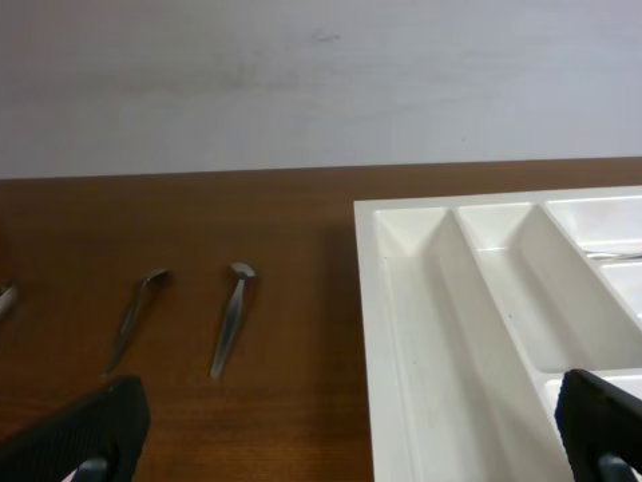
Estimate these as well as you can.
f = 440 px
**Quick one: point (100, 67) or point (16, 450), which is farther out from the camera?**
Point (100, 67).

**Is point (207, 153) less than 1000 millimeters away from where the picture was taken?**
Yep.

**How far off is point (289, 383) from whoever took this picture?**
307 millimeters.

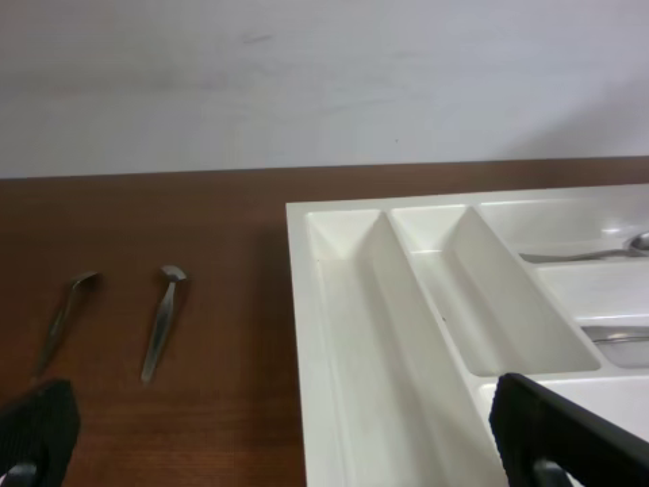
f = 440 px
**Quick one: point (15, 272) or point (330, 99), which is farther out from the camera?**
Point (330, 99).

**Is point (484, 186) less than 200 millimeters away from where the picture was taken?**
Nope.

**How far off is point (530, 383) from whoever took this picture?**
88 millimeters.

